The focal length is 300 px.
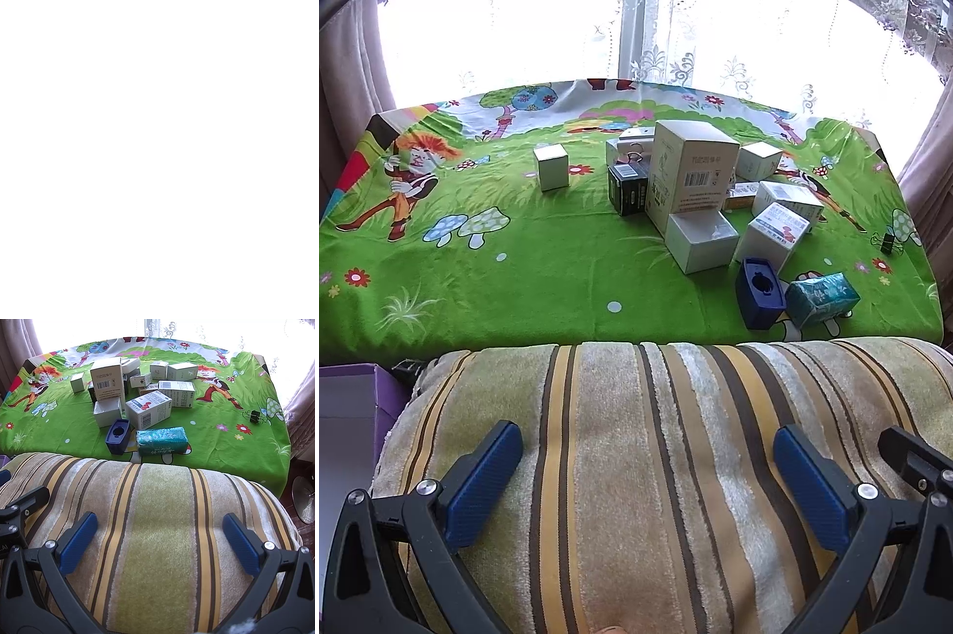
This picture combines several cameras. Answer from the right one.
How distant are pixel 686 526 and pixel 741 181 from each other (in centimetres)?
38.7

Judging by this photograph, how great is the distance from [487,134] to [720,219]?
490 millimetres

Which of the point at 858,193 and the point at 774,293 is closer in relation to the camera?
the point at 774,293

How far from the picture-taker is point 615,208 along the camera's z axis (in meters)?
0.287

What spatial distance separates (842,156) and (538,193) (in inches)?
20.54

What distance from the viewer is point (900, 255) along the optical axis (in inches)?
11.55

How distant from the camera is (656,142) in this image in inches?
8.47

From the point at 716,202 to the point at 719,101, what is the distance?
1.657ft

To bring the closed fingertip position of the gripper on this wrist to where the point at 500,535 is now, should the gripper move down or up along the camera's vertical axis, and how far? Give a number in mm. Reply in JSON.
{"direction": "down", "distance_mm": 26}

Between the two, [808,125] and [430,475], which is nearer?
[430,475]

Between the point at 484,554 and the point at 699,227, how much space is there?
0.235m

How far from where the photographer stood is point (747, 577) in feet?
0.198

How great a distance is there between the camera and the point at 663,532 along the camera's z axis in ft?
0.248

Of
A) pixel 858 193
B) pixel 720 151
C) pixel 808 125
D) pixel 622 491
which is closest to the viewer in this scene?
pixel 622 491

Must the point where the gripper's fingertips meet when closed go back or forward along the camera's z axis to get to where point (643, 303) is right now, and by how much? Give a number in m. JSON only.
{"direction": "forward", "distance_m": 0.089}

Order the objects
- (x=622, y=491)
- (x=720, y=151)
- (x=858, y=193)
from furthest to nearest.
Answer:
(x=858, y=193), (x=720, y=151), (x=622, y=491)

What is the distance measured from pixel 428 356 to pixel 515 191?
0.210 m

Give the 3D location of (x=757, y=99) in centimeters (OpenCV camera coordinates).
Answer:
(29.0, -54.4, 55.7)

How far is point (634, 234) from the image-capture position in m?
0.263

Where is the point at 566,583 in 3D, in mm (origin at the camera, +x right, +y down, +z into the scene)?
(-21, 77, 60)

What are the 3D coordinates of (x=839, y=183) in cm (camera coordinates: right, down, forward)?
(34.0, -23.5, 38.9)

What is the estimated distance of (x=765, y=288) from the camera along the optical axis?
8.25 inches

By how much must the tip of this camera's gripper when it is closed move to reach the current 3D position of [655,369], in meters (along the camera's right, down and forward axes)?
(0.004, -0.020, 0.003)

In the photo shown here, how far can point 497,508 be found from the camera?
0.261 feet

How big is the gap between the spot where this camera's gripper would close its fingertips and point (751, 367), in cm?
5.4

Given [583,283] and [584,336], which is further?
[583,283]

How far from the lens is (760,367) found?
0.439ft
